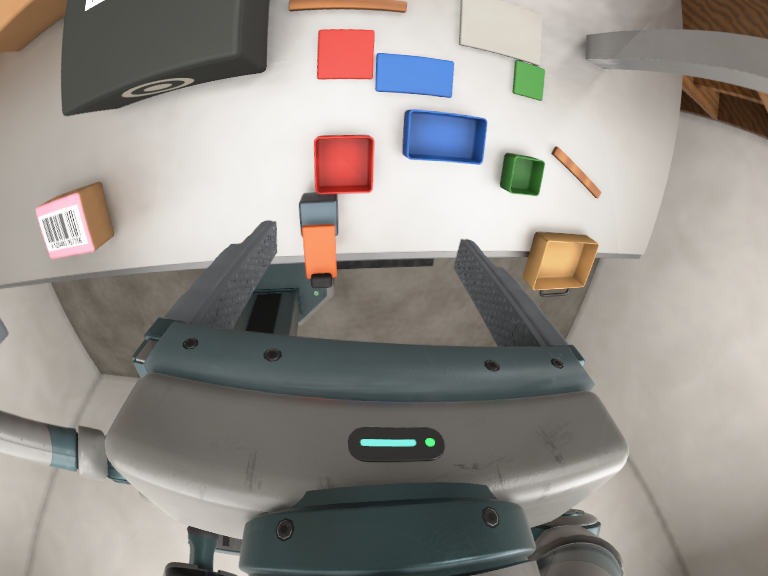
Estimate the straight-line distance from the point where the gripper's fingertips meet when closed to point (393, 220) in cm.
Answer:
33.1

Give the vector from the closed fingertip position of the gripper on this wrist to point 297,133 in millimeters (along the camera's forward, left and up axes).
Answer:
(211, 126, 214)

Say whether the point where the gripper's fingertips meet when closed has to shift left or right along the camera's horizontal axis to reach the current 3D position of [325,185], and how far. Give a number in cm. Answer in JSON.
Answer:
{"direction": "left", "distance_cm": 8.6}

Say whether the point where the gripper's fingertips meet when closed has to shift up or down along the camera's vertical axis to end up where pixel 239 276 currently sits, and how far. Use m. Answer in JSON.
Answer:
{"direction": "down", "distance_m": 0.025}

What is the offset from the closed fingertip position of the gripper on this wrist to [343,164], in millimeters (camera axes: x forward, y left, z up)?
(248, 55, 170)

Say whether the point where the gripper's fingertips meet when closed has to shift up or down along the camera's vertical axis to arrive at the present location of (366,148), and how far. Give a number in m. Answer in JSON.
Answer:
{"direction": "up", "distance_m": 0.194}

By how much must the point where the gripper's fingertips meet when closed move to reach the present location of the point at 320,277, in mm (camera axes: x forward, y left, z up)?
(257, 89, -14)

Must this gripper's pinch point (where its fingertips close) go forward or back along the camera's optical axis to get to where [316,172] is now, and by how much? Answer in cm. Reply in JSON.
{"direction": "forward", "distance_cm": 21.7}

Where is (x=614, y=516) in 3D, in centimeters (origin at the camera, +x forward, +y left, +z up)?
(101.0, -135.8, -134.7)

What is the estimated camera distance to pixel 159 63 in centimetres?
20.5

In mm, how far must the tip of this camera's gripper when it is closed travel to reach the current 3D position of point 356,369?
144

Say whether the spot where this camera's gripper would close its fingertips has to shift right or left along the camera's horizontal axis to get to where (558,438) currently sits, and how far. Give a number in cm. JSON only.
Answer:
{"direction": "right", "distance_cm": 5.1}

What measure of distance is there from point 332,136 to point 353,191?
93mm

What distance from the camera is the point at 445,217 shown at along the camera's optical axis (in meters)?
0.534

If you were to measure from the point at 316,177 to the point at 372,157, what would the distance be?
90mm

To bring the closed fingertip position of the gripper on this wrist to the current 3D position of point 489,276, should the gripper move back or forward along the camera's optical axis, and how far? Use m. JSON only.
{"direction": "back", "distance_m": 0.047}

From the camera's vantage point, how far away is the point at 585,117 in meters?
0.443

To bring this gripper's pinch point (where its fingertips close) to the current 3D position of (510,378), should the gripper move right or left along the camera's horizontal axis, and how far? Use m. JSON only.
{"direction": "right", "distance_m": 0.045}

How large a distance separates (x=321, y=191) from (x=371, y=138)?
0.371 ft

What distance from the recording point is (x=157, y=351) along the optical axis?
0.062 meters
